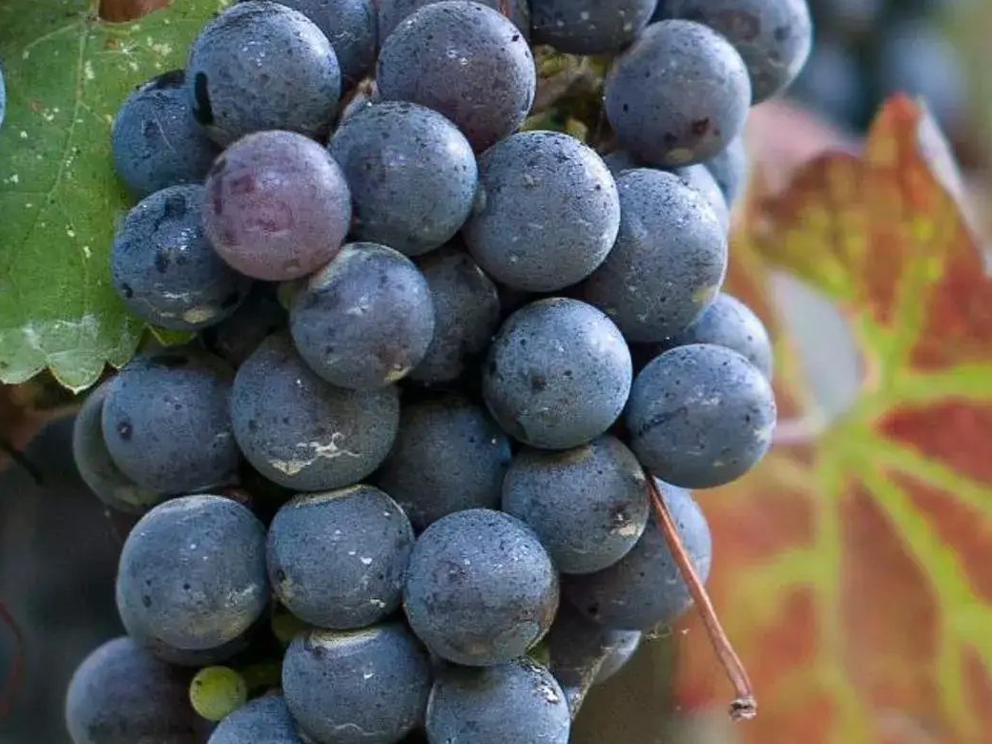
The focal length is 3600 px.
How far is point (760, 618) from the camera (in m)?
0.430
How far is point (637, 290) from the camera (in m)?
0.316
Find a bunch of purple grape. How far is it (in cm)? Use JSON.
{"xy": [423, 564], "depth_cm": 30.6}
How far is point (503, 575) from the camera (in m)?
0.303
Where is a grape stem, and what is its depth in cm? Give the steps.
Location: (706, 608)
Opposite edges: (648, 479), (752, 715)
Span in the image = sqrt((752 - 648)^2 + (715 - 479)^2) = 258 px
Physical span ≈ 2.3 cm
Distance = focal length * physical span / span in the image = 3600 * 2.3 / 258 = 32.1 cm
